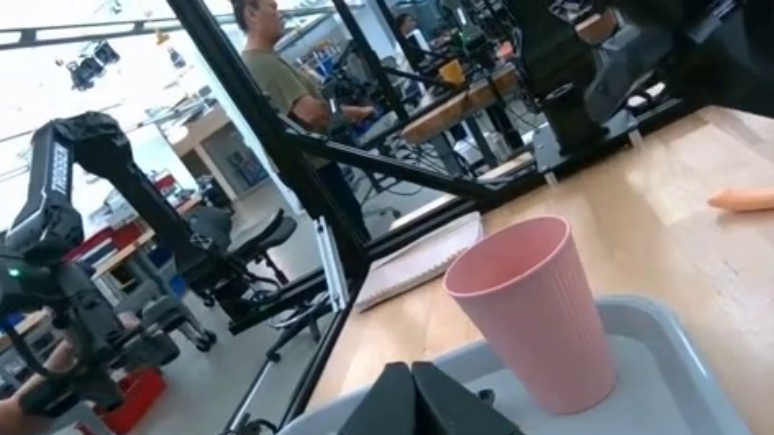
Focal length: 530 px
The orange handle is how far from the camera? About 41.3 centimetres.
The cup at (545, 311) is how far from the camera? About 29.3 centimetres.
What's the minimum gripper opening that fits around the cup at (545, 311)? I'd estimate 6.6 centimetres.
What's the physical length of the cup at (545, 311)? 12.3 centimetres or so.
